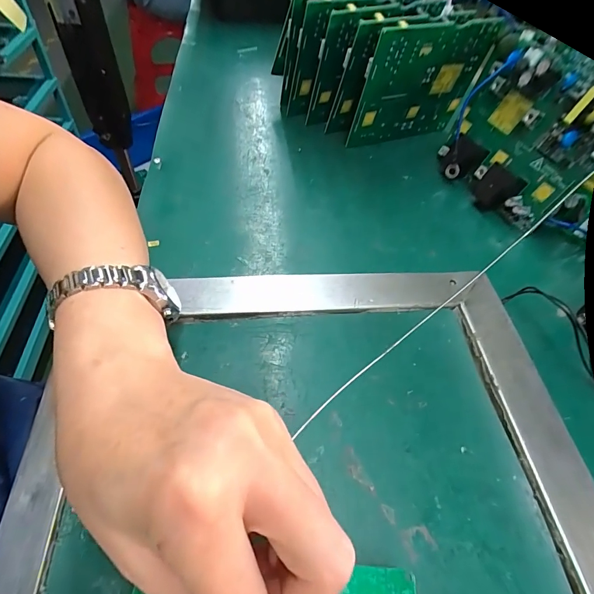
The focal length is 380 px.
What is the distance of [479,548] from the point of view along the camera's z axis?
186 millimetres

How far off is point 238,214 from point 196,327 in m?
0.111

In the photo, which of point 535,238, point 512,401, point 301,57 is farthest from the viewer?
point 301,57

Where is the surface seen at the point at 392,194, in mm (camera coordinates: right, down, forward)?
(89, -96, 351)

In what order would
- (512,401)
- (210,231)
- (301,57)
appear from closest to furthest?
1. (512,401)
2. (210,231)
3. (301,57)

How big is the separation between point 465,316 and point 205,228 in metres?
0.205

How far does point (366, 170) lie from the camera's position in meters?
0.373

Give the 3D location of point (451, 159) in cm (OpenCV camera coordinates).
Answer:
(14.7, -13.1, 36.0)

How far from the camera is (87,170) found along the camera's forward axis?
0.268 m

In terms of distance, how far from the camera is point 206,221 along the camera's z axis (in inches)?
11.89

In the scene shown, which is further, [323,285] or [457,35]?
[457,35]

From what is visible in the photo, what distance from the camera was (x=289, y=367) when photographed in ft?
0.781

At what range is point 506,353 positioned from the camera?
244mm

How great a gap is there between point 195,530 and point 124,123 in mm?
744

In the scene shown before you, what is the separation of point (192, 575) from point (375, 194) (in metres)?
0.315

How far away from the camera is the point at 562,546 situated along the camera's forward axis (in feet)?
0.601

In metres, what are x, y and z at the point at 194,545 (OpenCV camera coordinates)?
(-0.028, 0.067, 0.101)

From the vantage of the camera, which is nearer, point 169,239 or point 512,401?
point 512,401

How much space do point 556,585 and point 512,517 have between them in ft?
0.098

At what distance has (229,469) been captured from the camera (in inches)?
4.30

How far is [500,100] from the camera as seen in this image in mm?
346

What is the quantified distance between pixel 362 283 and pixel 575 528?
6.94 inches

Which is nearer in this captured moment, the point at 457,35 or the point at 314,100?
the point at 457,35
